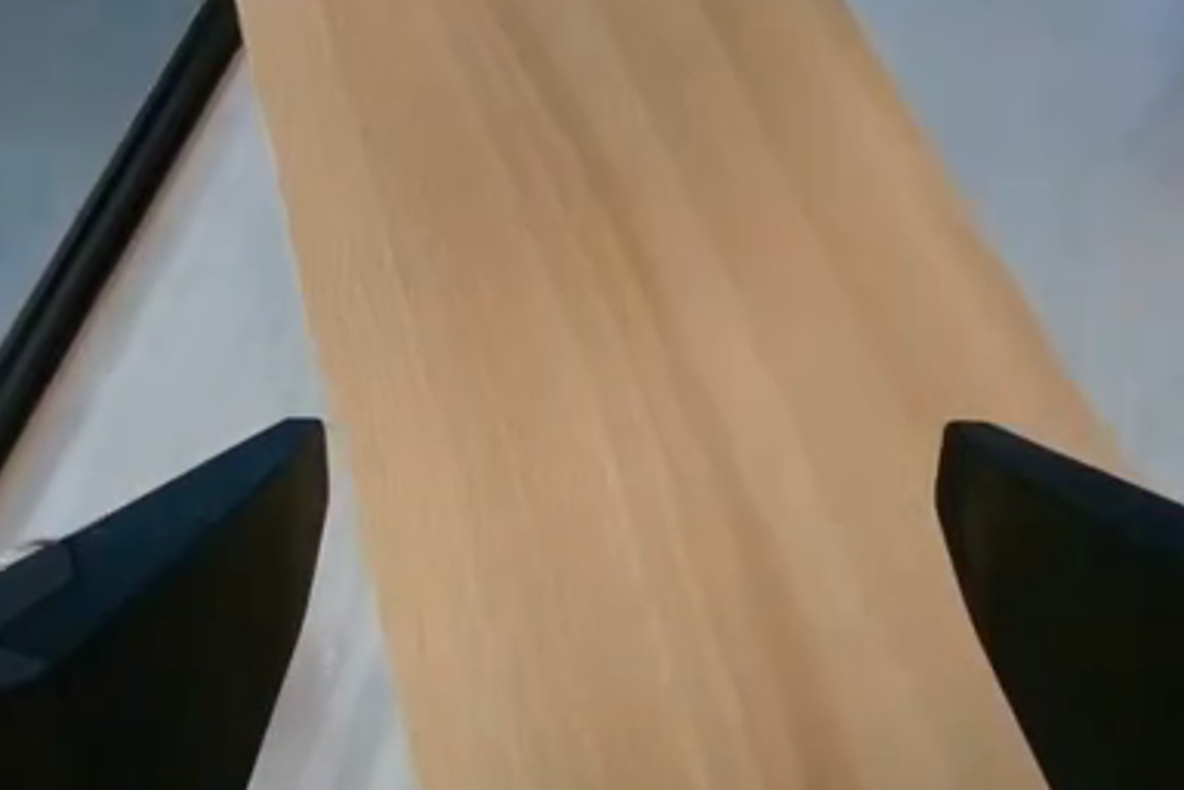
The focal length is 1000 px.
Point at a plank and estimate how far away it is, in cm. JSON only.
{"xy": [593, 288], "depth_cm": 29.4}
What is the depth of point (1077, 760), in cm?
8.0
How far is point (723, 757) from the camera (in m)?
0.236
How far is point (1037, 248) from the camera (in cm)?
43.9
